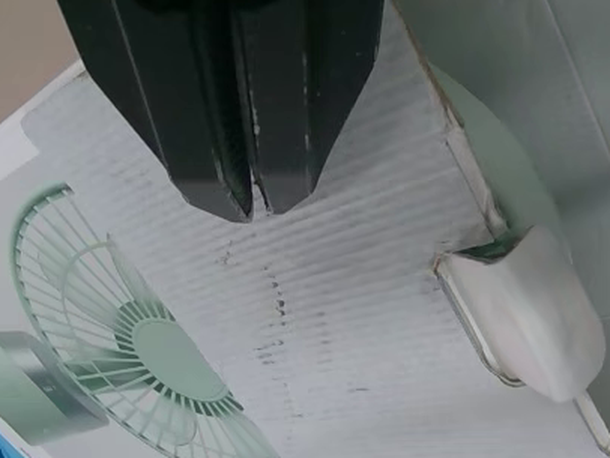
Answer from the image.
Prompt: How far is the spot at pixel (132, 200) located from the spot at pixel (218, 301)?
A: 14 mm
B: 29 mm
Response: B: 29 mm

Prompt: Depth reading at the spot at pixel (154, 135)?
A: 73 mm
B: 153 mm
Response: A: 73 mm

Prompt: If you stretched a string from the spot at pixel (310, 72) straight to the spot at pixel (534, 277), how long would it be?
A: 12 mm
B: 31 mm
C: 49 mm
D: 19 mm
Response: C: 49 mm

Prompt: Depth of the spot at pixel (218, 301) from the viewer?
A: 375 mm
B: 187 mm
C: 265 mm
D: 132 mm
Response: D: 132 mm

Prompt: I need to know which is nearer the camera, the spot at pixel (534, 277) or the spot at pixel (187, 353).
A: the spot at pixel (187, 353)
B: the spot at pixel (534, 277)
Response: B: the spot at pixel (534, 277)

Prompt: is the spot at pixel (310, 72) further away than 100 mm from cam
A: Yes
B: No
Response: B: No

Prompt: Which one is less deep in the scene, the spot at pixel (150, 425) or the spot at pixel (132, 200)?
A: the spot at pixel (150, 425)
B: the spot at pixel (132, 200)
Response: B: the spot at pixel (132, 200)

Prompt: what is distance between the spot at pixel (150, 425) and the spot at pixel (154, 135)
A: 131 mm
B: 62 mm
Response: A: 131 mm

